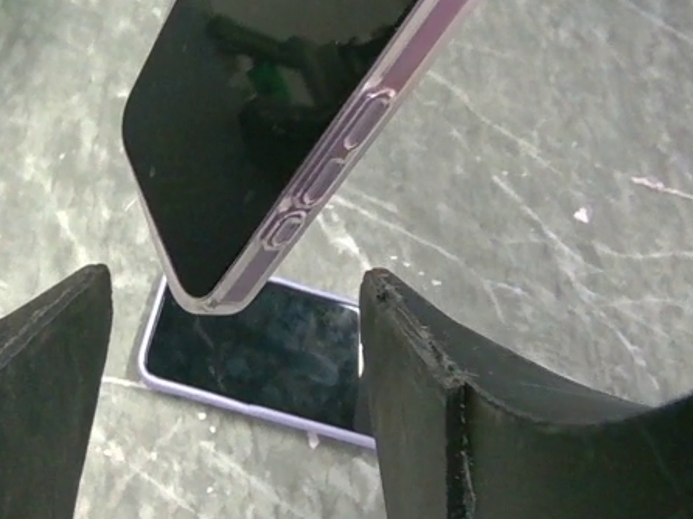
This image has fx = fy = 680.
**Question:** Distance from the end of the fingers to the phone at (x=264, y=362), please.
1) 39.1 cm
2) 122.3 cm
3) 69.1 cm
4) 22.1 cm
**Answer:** 4)

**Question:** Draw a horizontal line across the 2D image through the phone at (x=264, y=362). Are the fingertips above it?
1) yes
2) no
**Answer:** 1)

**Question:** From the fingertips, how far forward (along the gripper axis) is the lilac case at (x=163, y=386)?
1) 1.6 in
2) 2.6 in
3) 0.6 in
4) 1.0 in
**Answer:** 2)

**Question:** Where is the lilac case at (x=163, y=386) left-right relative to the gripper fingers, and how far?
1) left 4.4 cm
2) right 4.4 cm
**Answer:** 1)

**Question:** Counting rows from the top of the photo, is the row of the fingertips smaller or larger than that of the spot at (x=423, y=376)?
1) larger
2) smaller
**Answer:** 2)

